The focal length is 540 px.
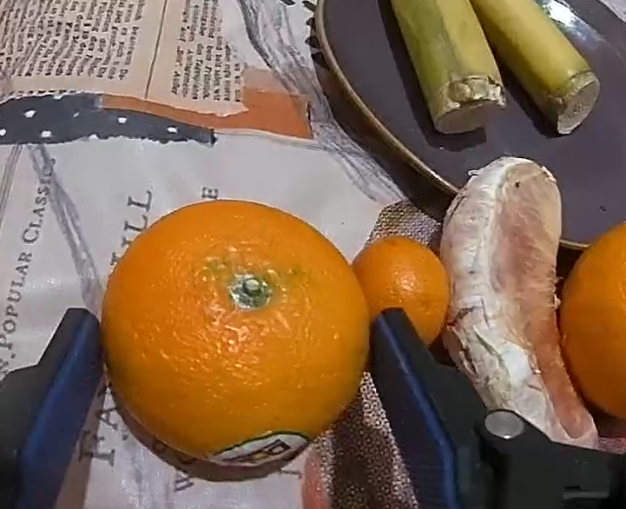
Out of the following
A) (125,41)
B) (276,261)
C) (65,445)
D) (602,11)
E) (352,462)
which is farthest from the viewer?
(602,11)

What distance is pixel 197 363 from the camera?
101mm

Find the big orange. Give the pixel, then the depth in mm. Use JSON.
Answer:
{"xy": [238, 327], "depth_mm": 102}

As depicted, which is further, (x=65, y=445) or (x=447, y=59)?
(x=447, y=59)

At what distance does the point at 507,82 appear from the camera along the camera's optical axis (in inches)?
9.52

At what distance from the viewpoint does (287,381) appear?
104mm

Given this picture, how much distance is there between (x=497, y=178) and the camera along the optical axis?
159 millimetres

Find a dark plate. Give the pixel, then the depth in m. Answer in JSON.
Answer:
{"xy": [611, 145], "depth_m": 0.239}

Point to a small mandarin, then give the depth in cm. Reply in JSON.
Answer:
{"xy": [403, 288], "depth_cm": 13.7}

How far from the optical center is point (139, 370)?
104mm

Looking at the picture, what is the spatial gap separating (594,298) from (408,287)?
0.062 metres

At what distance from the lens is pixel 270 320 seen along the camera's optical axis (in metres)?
0.104

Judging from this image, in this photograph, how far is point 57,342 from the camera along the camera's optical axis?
0.319 ft

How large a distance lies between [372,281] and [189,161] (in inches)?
2.76

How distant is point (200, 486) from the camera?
4.84 inches

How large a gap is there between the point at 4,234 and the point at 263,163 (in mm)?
86

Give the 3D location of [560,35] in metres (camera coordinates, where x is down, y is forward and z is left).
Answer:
(-0.101, 0.225, -0.125)

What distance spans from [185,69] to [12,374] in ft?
0.463

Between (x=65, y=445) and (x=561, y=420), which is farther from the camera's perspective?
(x=561, y=420)

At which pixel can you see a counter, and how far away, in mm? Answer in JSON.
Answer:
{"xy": [64, 110], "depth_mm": 160}

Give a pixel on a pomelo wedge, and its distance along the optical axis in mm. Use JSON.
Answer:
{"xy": [507, 293], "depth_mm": 148}

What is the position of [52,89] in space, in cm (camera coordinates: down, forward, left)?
(-5.6, 16.4, 9.0)
